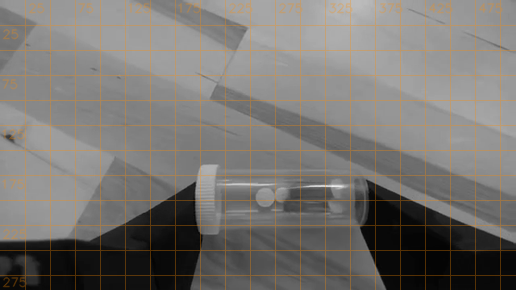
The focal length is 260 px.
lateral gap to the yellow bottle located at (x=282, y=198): left by 0.2 cm
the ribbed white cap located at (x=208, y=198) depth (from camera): 9.1 cm
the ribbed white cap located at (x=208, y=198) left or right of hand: left
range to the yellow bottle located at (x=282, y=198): 9.2 cm
